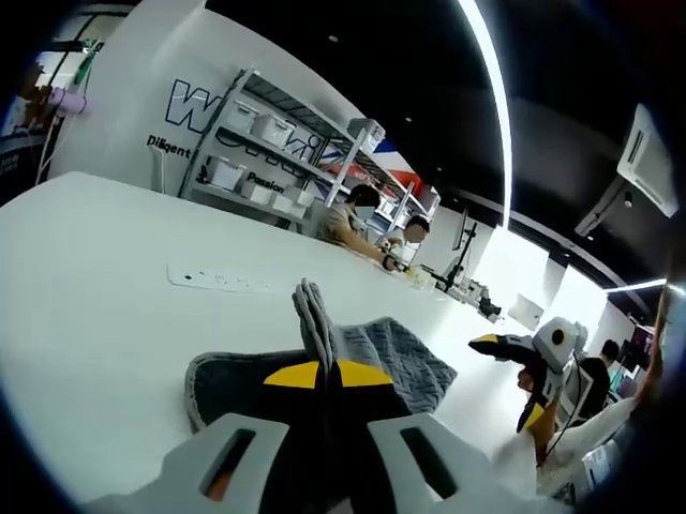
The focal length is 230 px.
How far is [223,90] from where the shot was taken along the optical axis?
167.2 cm

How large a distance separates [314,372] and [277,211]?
2344mm

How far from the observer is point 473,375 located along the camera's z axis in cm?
40.3

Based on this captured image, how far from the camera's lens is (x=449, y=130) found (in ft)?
8.88

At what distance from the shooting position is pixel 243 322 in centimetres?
27.4

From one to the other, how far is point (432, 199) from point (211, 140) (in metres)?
4.45

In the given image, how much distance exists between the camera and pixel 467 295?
124.87 inches

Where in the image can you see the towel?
(391,359)

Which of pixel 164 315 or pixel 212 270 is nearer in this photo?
pixel 164 315

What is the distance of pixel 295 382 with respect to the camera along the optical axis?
85 millimetres

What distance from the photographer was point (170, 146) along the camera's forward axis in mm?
1591

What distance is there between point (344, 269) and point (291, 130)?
166.4cm

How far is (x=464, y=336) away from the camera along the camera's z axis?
688 mm

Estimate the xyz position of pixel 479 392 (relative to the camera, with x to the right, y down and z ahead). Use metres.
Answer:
(0.285, 0.271, 0.332)

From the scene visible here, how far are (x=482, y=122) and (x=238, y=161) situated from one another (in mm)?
3068

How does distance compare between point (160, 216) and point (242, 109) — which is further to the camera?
point (242, 109)

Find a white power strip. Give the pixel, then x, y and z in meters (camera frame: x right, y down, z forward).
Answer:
(220, 281), at (-0.197, 0.038, 0.339)

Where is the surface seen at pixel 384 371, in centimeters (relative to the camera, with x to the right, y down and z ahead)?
(5.6, 13.9, 25.2)

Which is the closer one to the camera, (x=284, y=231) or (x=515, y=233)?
(x=284, y=231)
